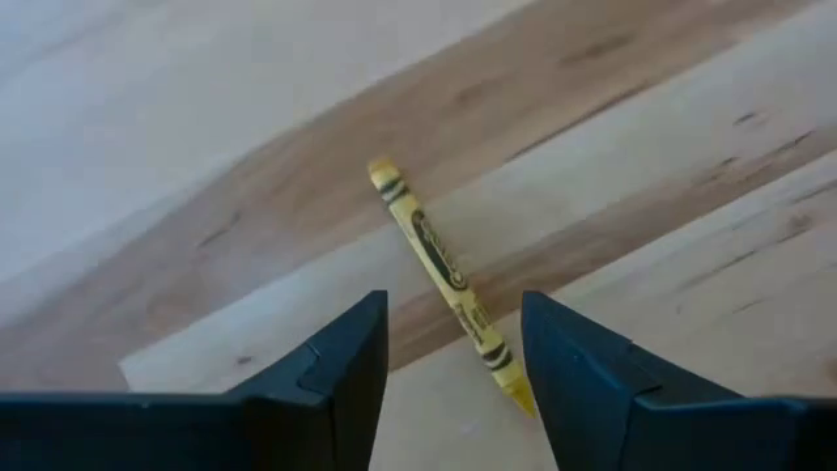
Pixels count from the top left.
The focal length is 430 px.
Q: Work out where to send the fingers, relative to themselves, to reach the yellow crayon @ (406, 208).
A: left 1.5cm; up 1.7cm; forward 3.7cm
